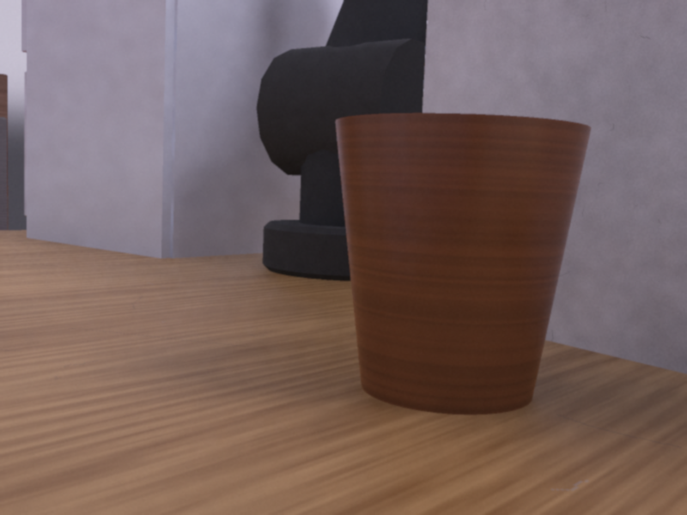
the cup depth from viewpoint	20.0 cm
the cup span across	6.2 cm
